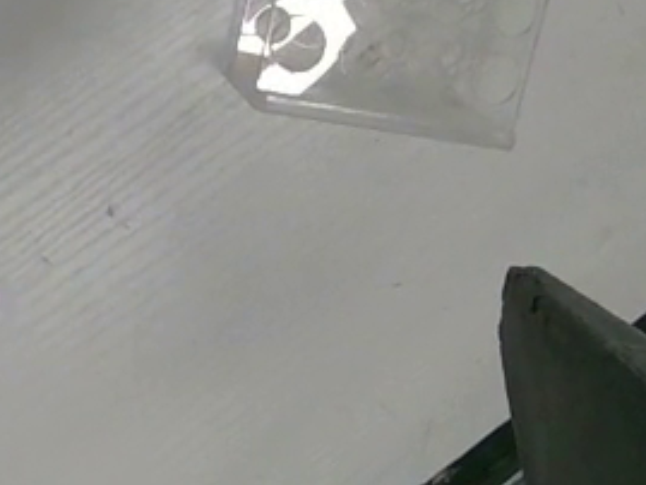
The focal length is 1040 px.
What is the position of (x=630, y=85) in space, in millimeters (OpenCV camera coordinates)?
(97, -50, 333)

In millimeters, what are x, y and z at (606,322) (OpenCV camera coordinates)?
(31, 9, 117)

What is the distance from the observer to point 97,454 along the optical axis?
12.82 inches

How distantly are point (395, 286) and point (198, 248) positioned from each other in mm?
66

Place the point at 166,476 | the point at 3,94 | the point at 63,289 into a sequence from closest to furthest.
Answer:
the point at 3,94
the point at 63,289
the point at 166,476

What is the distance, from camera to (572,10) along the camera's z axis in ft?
1.04

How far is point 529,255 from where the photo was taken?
1.133ft

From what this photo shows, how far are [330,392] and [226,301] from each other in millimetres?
50

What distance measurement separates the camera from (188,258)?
31.0 centimetres

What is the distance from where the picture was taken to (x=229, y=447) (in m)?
0.34

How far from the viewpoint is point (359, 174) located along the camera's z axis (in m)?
0.32

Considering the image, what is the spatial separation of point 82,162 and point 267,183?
0.06 metres

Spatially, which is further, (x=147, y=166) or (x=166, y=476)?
(x=166, y=476)

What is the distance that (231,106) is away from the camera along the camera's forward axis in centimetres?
29.7

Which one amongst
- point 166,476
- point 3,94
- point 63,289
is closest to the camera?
point 3,94

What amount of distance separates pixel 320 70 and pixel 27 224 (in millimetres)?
95

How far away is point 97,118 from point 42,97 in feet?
0.05

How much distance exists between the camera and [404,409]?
353mm

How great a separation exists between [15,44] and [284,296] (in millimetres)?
112

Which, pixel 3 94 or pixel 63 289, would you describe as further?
pixel 63 289

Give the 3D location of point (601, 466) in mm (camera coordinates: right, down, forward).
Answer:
(27, 22, 106)

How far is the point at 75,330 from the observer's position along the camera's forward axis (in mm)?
308
